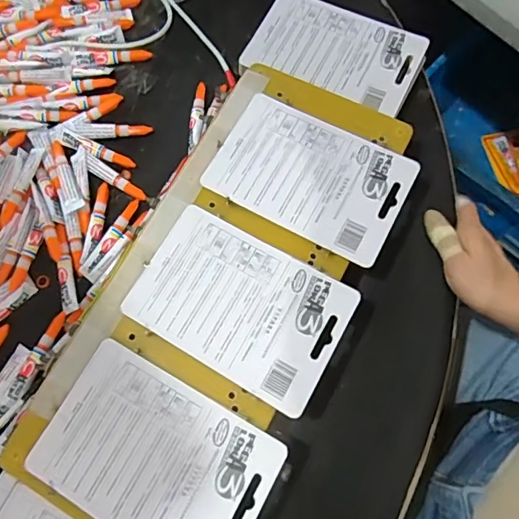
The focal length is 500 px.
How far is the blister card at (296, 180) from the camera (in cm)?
44.5
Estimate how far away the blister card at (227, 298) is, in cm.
40.5
